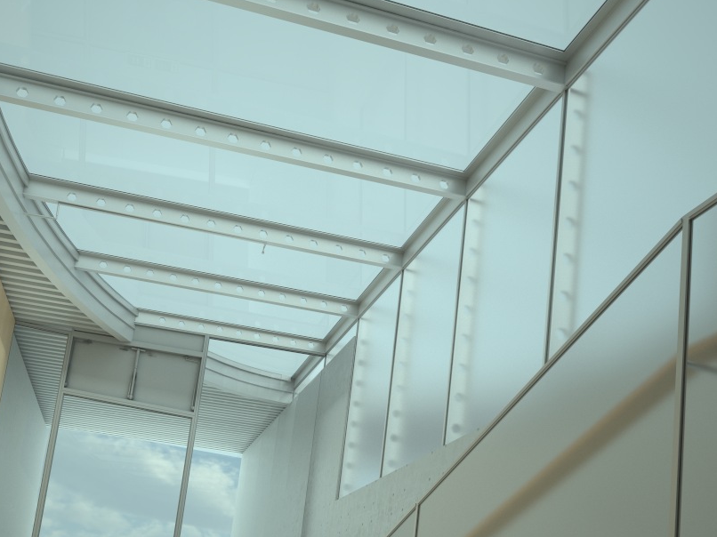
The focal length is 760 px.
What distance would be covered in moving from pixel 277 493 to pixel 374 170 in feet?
18.5

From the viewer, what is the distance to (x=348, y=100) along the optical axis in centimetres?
732

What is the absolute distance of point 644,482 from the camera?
1819mm

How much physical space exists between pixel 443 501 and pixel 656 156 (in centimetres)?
313

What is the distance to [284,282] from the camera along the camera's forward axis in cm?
1074

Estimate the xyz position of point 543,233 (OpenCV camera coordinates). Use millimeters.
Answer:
(1432, -239, 6363)

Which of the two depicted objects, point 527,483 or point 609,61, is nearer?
point 527,483

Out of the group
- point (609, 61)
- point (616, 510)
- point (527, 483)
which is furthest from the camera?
point (609, 61)

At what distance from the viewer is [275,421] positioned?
11.9 meters

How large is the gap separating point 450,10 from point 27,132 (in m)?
4.16

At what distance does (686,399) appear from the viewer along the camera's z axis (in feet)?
5.87

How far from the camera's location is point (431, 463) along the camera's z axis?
709 centimetres

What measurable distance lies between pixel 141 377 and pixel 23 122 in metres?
4.76

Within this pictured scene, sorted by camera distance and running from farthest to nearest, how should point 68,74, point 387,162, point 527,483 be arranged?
1. point 387,162
2. point 68,74
3. point 527,483

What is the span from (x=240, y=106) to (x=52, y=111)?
1.62m

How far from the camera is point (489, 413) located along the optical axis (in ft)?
20.7

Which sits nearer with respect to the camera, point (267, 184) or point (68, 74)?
point (68, 74)

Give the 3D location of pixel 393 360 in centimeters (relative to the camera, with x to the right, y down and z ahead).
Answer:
(42, 105, 913)

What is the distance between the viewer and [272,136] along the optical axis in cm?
776

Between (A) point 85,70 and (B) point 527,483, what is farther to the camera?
(A) point 85,70

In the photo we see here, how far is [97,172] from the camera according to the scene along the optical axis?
852 centimetres

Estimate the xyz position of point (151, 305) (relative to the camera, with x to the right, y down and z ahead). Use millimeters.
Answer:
(-3125, 524, 11761)

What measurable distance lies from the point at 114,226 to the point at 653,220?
21.5ft
